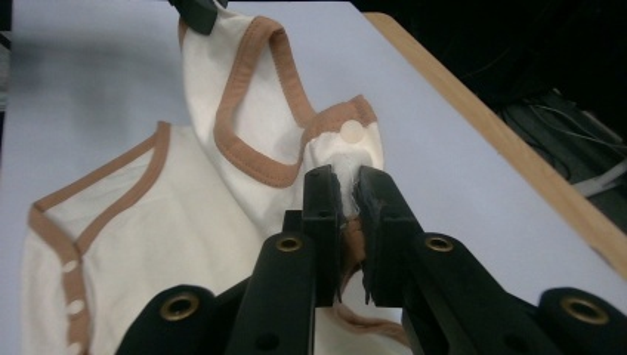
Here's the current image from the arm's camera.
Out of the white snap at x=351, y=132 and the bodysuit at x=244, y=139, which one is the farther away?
the bodysuit

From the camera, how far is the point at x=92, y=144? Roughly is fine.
around 29 cm

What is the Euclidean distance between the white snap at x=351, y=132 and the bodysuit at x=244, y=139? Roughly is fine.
around 7 cm

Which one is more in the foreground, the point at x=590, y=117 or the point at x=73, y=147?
the point at x=73, y=147

